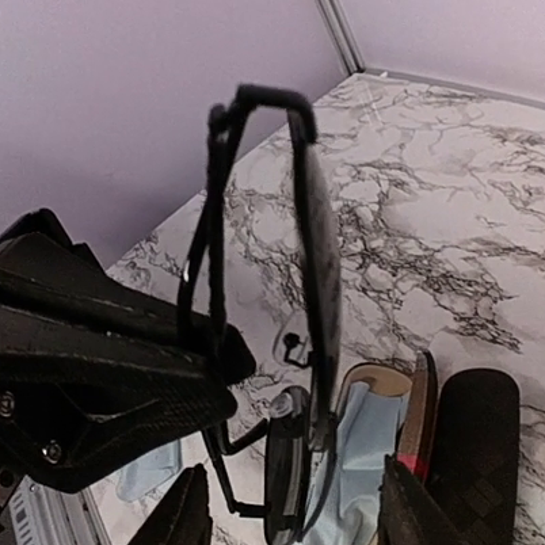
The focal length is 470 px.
Q1. Is the gap between the fingertips and the blue cloth at pixel (361, 486) smaller than 20 centimetres? Return a boolean.
A1. False

Q2. Before grasping the black case at pixel (476, 465), does the gripper need to go left? Return a boolean.
A2. False

Q3. How far away does the black case at pixel (476, 465) sit from the point where this was shot?
A3. Around 26.4 centimetres.

